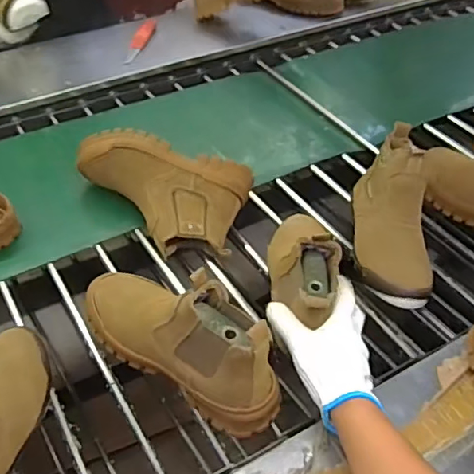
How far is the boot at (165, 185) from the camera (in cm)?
81.7
